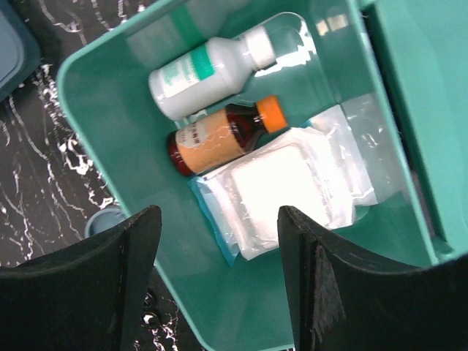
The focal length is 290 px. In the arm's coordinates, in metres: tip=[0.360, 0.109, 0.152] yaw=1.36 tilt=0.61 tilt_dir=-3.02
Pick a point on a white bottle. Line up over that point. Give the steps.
White bottle: at (213, 72)
Going straight down, the gripper lands at: (246, 165)
Error right in the picture ≈ -0.025 m
Error up in the picture ≈ 0.071 m
Picture right, in the arm's axes = (cos(yaw), sin(yaw)) = (cos(1.36), sin(1.36)) = (0.209, 0.978)
Picture up, in the arm's axes = (-sin(yaw), cos(yaw)) = (-0.978, 0.209)
Move = error right × picture right + error up × picture up = -0.025 × (0.209, 0.978) + 0.071 × (-0.978, 0.209) = (-0.075, -0.010) m
New position = tip + move = (0.360, 0.109) + (-0.075, -0.010) = (0.285, 0.099) m
Distance to move = √((-0.075)² + (-0.010)²) = 0.076 m
Lined up to begin with (within 0.02 m)? 0.076 ≥ 0.02, so no
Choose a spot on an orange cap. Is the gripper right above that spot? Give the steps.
Orange cap: at (272, 116)
Going straight down, the gripper lands at: (246, 165)
Error right in the picture ≈ 0.018 m
Error up in the picture ≈ 0.039 m
Picture right, in the arm's axes = (cos(yaw), sin(yaw)) = (cos(1.36), sin(1.36)) = (0.209, 0.978)
Picture up, in the arm's axes = (-sin(yaw), cos(yaw)) = (-0.978, 0.209)
Move = error right × picture right + error up × picture up = 0.018 × (0.209, 0.978) + 0.039 × (-0.978, 0.209) = (-0.034, 0.026) m
New position = tip + move = (0.360, 0.109) + (-0.034, 0.026) = (0.326, 0.135) m
Distance to move = √((-0.034)² + 0.026²) = 0.043 m
Lined up (within 0.02 m)? 0.043 ≥ 0.02, so no
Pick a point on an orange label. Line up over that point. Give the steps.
Orange label: at (207, 142)
Going straight down, the gripper lands at: (246, 165)
Error right in the picture ≈ -0.032 m
Error up in the picture ≈ 0.017 m
Picture right, in the arm's axes = (cos(yaw), sin(yaw)) = (cos(1.36), sin(1.36)) = (0.209, 0.978)
Picture up, in the arm's axes = (-sin(yaw), cos(yaw)) = (-0.978, 0.209)
Move = error right × picture right + error up × picture up = -0.032 × (0.209, 0.978) + 0.017 × (-0.978, 0.209) = (-0.023, -0.028) m
New position = tip + move = (0.360, 0.109) + (-0.023, -0.028) = (0.337, 0.081) m
Distance to move = √((-0.023)² + (-0.028)²) = 0.036 m
Lined up to begin with (within 0.02 m)? 0.036 ≥ 0.02, so no
